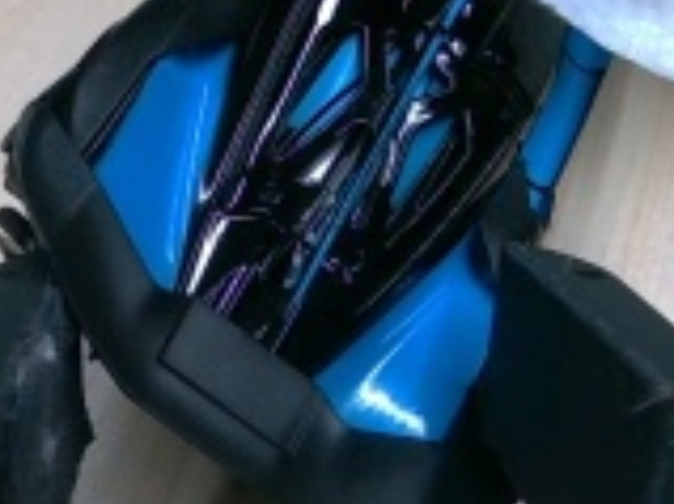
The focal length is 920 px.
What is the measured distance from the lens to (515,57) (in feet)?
0.349

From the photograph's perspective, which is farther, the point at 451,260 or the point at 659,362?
the point at 451,260

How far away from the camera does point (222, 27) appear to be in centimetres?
9.6

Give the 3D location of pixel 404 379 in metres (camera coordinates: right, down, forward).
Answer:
(0.006, 0.013, 0.094)

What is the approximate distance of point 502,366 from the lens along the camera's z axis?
9.4 cm

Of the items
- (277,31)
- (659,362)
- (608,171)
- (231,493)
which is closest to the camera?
(659,362)

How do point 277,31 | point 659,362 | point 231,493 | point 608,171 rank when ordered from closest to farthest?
point 659,362, point 277,31, point 231,493, point 608,171

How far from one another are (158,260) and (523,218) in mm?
42

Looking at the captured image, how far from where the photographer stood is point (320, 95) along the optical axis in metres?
0.099

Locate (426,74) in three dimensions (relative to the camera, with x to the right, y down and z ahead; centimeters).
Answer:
(0.9, -1.9, 10.2)

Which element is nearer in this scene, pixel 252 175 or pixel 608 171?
pixel 252 175

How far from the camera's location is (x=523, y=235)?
10.4 centimetres

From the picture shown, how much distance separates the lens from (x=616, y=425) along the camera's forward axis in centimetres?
7.7

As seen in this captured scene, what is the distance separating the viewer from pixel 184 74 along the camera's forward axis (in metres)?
0.094

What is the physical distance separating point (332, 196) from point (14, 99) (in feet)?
0.322

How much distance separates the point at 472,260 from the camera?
100mm

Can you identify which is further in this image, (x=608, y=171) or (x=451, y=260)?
(x=608, y=171)

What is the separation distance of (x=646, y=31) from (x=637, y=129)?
0.064m

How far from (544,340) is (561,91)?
4.0 centimetres

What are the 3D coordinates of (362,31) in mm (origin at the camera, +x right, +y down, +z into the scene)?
(2, -24, 101)

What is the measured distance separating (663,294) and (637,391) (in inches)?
3.27

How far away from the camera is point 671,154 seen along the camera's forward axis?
0.555 feet
